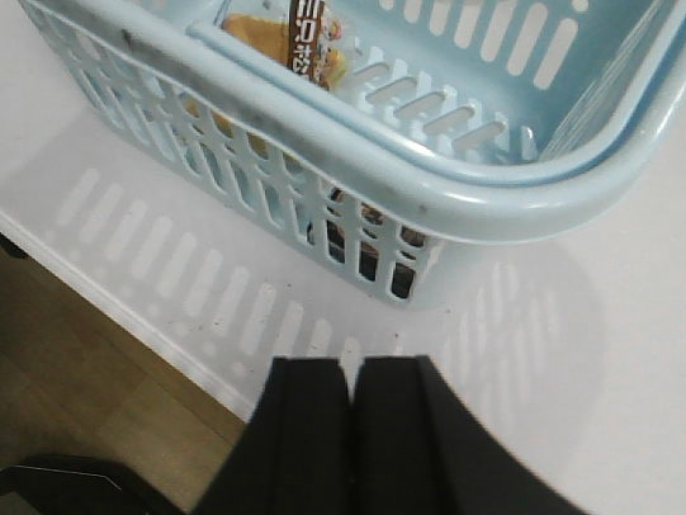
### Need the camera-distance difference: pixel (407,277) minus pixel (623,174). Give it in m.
0.134 metres.

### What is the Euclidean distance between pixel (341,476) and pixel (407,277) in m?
0.232 metres.

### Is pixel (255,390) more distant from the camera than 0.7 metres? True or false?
False.

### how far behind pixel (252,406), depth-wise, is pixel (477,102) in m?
0.080 metres.

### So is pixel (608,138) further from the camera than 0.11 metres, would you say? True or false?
True.

